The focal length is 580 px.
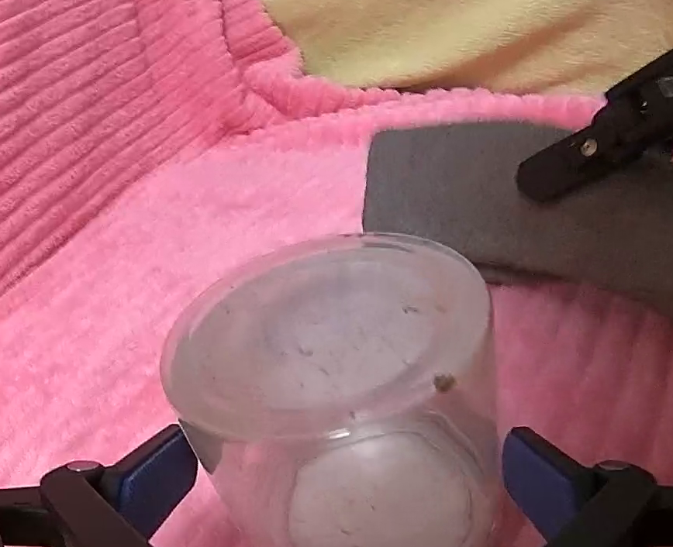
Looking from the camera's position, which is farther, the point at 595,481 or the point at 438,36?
the point at 438,36

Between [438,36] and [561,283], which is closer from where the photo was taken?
[561,283]

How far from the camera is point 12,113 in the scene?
37.9 cm

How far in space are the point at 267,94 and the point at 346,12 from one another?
0.118 meters

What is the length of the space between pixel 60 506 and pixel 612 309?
0.717 ft

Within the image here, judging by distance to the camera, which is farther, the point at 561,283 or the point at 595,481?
the point at 561,283

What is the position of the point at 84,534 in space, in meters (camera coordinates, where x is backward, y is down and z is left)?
(-0.075, 0.039, 0.039)

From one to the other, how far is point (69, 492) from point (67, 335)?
278mm

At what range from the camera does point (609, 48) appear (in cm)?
44.7

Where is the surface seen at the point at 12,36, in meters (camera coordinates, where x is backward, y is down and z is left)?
(-0.368, -0.187, 0.250)

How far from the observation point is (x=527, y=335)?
0.227 m

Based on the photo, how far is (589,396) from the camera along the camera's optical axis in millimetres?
192

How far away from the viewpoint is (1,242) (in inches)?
15.02

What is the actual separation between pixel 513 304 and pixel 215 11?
1.427 feet

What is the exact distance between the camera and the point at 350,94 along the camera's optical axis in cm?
55.9

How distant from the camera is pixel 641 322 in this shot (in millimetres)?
215

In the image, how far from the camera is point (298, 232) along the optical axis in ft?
1.210
